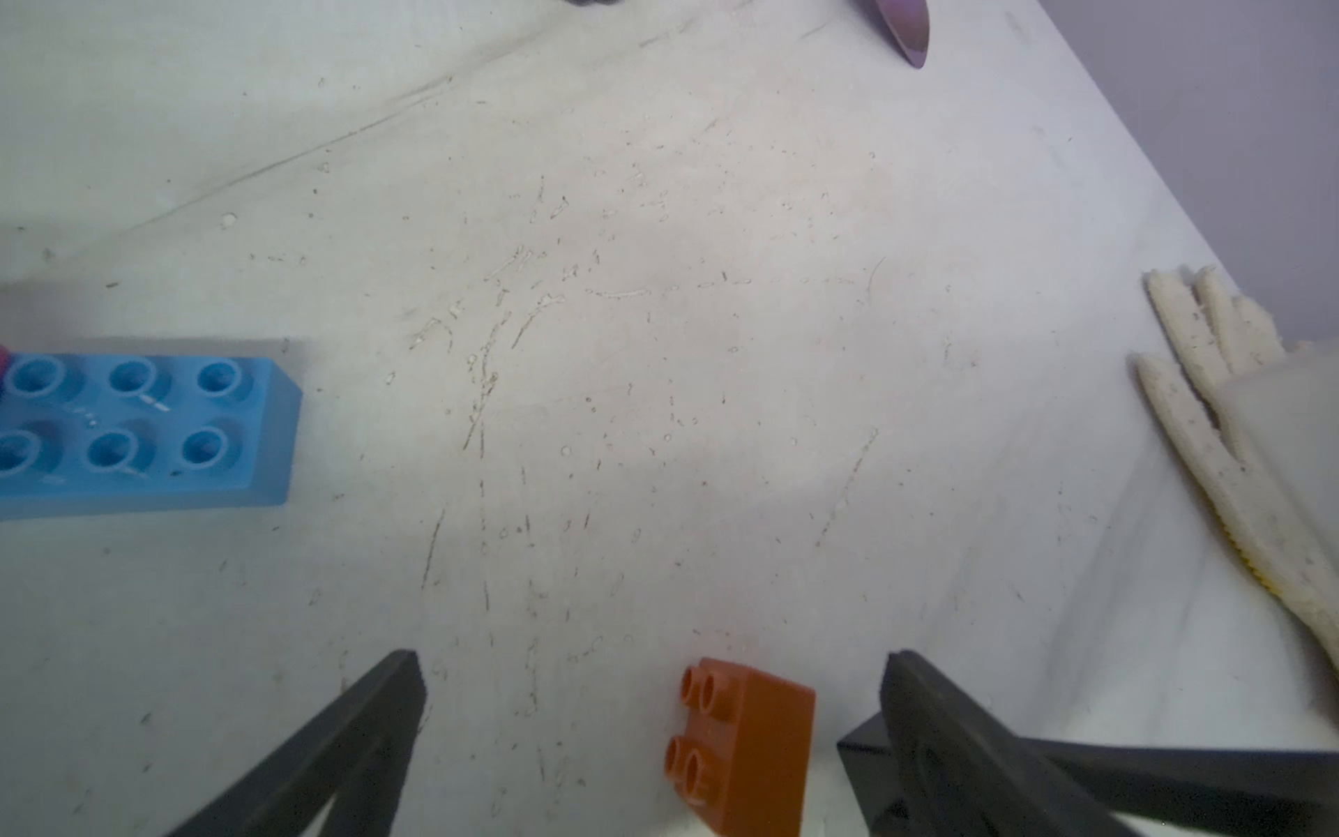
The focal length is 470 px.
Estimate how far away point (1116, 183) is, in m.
0.309
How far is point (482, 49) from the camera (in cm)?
19.9
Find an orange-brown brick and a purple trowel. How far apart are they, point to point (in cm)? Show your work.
Orange-brown brick: at (736, 762), depth ≈ 10.5 cm
Purple trowel: at (909, 27), depth ≈ 28.7 cm
Difference across the image ≈ 32.4 cm
Depth difference = 28.7 - 10.5 = 18.2 cm
Distance = √(difference across the image² + depth difference²) = √(32.4² + 18.2²) = 37.2 cm
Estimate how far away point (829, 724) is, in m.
0.143
